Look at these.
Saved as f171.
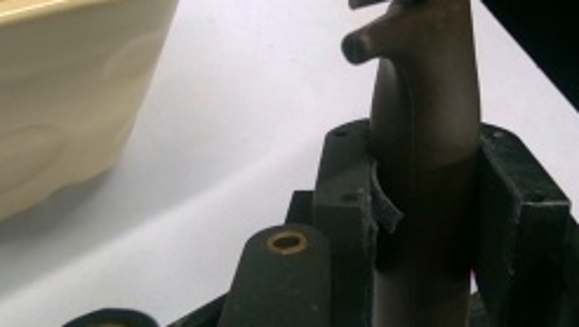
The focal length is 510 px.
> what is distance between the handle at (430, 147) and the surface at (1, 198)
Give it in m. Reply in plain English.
It's about 0.149 m.
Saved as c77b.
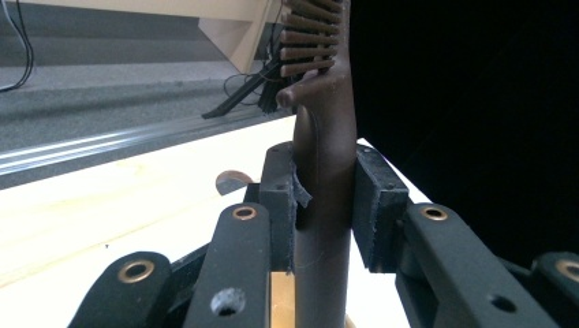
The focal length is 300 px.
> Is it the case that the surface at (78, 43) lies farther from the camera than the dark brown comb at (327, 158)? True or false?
True.
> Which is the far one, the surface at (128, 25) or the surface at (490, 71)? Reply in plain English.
The surface at (128, 25) is further.
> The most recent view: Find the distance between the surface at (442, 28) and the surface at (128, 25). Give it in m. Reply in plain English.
Approximately 1.750 m.
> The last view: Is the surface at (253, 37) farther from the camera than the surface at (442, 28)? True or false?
True.
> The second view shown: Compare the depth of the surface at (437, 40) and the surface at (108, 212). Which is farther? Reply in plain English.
That would be the surface at (437, 40).
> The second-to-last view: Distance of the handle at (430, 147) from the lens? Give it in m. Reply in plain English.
I'd say 0.084 m.
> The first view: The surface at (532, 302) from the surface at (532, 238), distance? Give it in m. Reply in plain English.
Approximately 0.011 m.
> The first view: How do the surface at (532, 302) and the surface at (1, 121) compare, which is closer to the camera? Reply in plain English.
Looks like the surface at (532, 302).
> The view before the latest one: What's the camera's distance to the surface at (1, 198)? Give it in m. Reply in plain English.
0.178 m.
